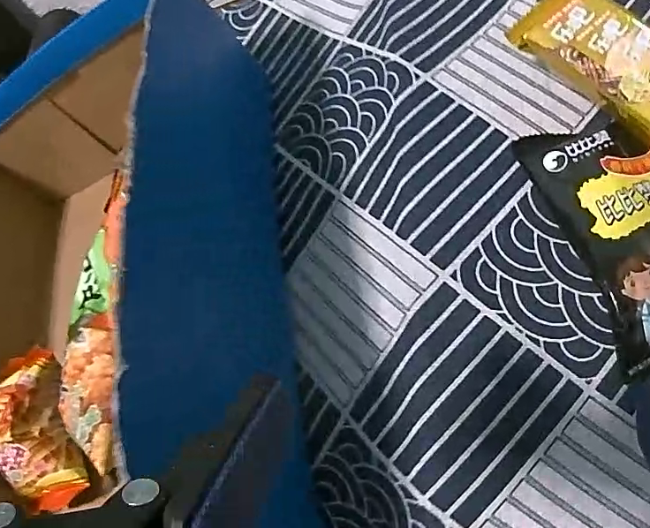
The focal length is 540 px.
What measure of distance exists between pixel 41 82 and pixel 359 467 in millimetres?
282

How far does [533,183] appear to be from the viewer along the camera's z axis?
21.1 cm

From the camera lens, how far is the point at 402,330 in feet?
0.710

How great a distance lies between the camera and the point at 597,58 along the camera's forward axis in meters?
0.183

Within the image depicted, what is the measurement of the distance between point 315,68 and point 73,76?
150 mm

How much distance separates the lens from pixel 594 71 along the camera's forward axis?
181mm

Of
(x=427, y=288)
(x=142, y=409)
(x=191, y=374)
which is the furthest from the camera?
(x=427, y=288)

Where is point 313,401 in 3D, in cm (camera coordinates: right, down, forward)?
(-0.7, 6.1, 23.8)

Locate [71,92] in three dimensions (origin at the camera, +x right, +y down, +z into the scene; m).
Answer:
(-0.164, -0.101, 0.302)

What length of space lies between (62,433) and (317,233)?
188mm

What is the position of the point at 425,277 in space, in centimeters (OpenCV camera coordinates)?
(4.1, 0.6, 21.8)

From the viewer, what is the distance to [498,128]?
9.18 inches

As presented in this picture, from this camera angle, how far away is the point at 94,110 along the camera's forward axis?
0.319 metres

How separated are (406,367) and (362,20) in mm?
196

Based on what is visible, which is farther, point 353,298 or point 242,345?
point 353,298

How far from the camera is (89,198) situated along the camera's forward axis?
37.5 cm

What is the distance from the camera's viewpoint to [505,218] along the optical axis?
0.714ft

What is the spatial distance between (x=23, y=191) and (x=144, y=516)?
373 millimetres

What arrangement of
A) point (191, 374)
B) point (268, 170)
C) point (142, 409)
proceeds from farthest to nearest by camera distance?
point (268, 170) > point (191, 374) > point (142, 409)

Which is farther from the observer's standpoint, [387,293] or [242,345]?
[387,293]

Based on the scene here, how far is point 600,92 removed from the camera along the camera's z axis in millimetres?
183

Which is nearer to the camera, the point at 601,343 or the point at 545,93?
the point at 601,343

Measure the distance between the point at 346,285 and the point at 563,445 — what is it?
11.5 centimetres
